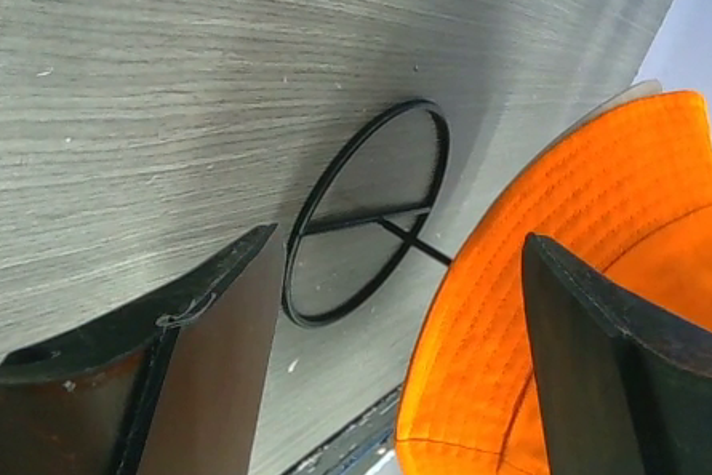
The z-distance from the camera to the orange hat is 257 millimeters.
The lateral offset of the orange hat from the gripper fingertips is 91 millimeters right.
